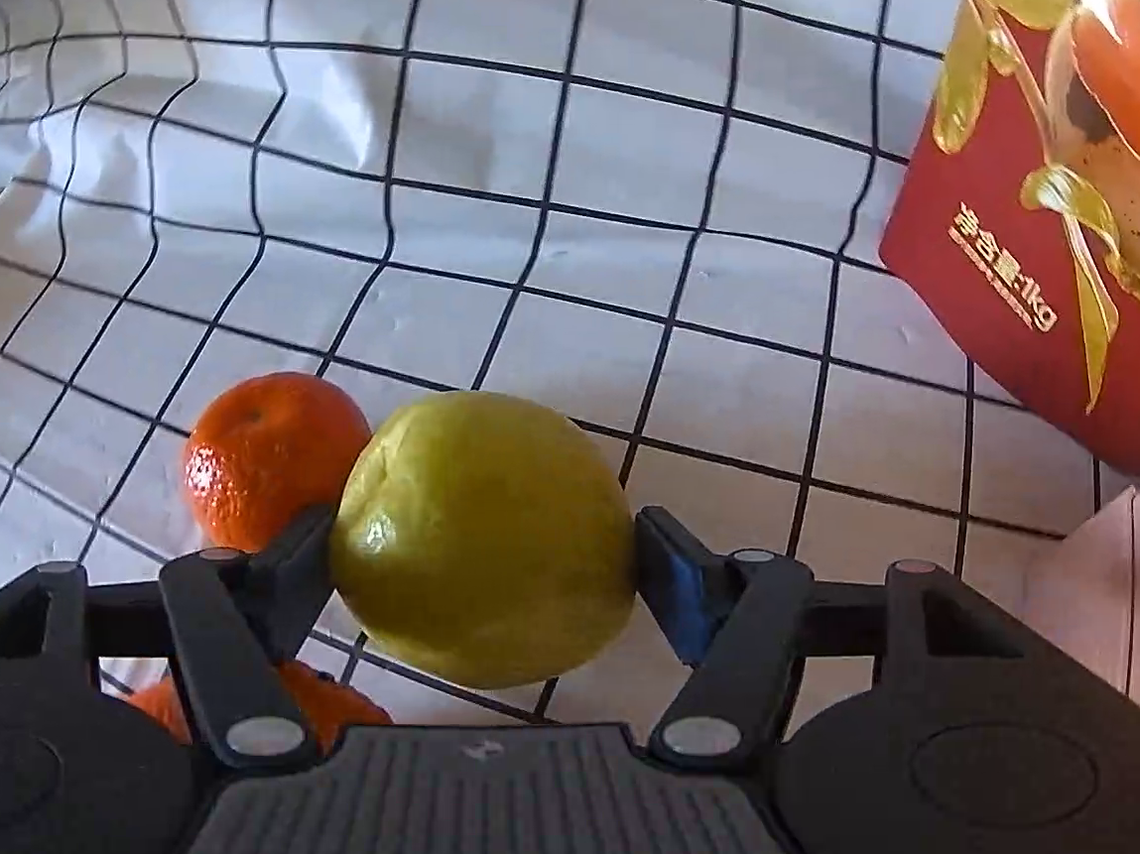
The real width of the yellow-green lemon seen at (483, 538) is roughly 5 centimeters.
